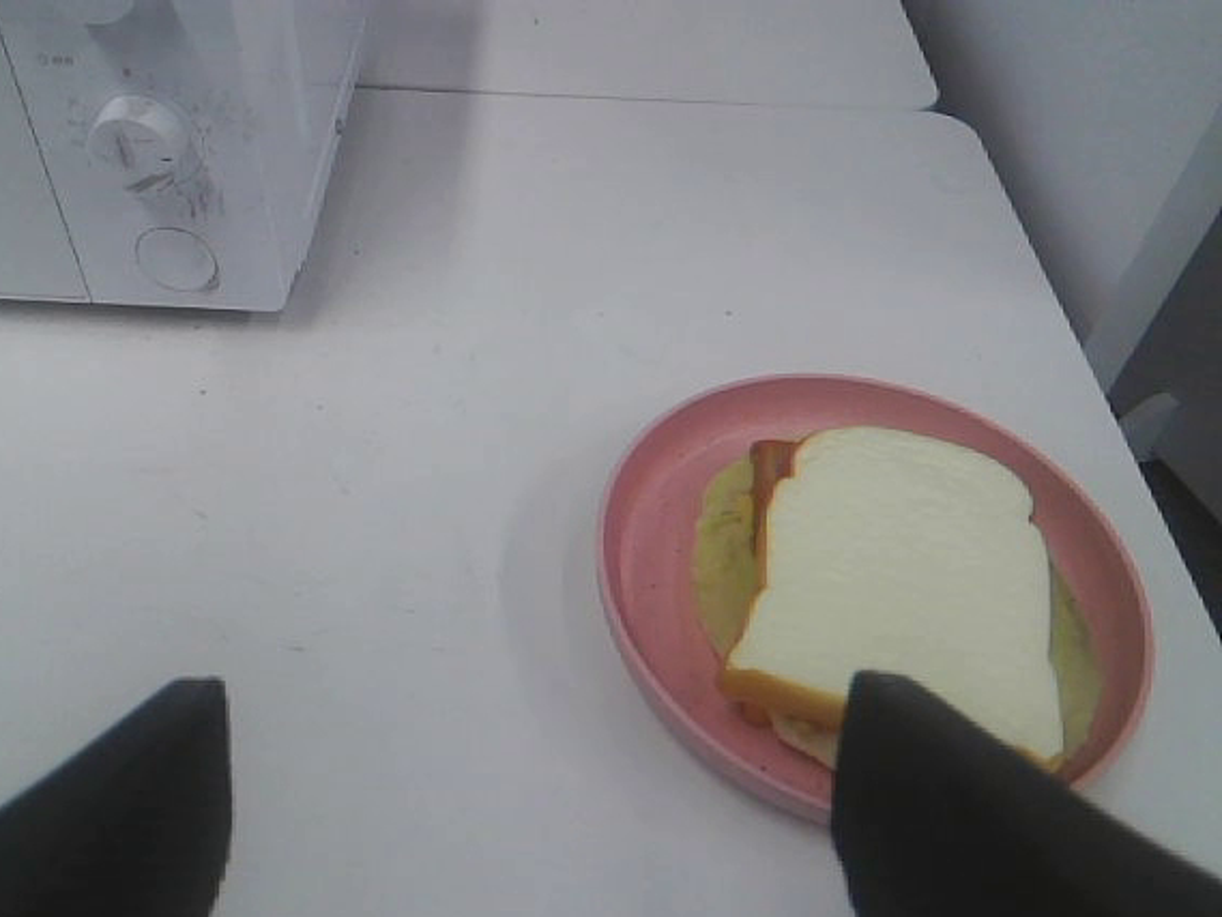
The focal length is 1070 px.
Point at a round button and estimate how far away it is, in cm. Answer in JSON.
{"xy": [175, 258], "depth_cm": 49.8}
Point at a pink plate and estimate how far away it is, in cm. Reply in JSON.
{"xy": [660, 477], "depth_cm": 45.7}
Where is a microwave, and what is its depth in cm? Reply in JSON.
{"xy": [89, 151], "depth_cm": 45.8}
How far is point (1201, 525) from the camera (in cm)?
136.0
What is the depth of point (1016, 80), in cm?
67.7
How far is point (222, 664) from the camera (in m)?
0.410
